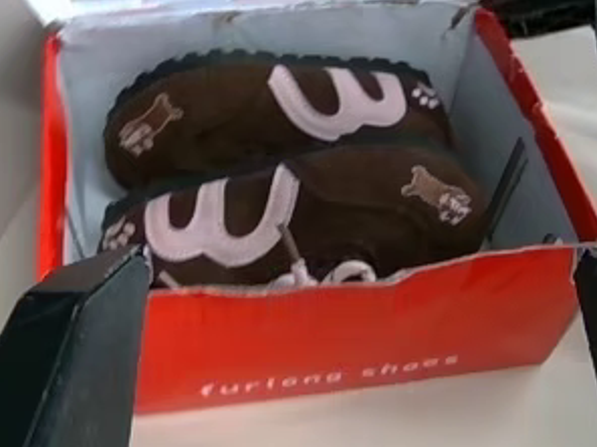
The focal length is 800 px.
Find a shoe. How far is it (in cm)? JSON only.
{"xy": [220, 111], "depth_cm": 35.0}
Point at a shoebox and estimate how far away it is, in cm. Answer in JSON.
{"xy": [493, 309], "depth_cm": 29.4}
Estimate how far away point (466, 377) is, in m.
0.334
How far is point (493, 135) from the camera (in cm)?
36.1
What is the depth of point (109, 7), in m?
0.376
